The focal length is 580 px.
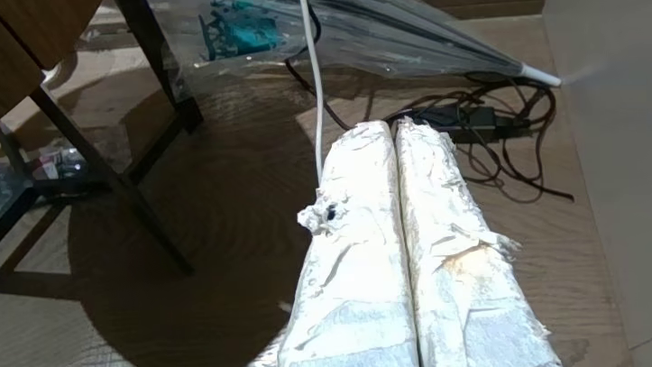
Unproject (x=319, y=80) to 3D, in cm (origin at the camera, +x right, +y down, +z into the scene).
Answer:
(-0.9, -14.6, 81.9)

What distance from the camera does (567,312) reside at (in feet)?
2.280

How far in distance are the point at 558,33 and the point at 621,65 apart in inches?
8.13

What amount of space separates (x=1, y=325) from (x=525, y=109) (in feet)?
2.484

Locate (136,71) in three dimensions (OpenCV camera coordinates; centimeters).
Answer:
(-29.3, -17.4, 90.1)

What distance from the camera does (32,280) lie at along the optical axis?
0.772 m

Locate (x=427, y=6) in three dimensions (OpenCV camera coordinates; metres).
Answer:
(0.143, -0.250, 0.809)

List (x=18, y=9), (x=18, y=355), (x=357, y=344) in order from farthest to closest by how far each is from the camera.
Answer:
(x=18, y=355) > (x=18, y=9) > (x=357, y=344)

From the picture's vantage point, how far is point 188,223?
79.0cm

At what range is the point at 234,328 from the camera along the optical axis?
2.408 feet

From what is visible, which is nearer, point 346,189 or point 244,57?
point 346,189

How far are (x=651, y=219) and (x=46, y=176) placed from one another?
75.5cm

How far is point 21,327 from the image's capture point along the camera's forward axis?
2.453ft

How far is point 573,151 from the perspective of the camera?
771 mm

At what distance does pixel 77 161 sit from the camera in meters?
0.812

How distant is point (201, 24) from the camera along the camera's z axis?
29.18 inches

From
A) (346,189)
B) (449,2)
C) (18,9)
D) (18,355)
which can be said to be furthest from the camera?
(449,2)

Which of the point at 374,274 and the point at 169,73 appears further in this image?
the point at 169,73

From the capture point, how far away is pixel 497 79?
2.746 feet

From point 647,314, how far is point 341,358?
655mm

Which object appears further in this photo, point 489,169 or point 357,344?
point 489,169

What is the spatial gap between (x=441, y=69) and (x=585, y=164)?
238mm

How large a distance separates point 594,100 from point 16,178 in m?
0.776
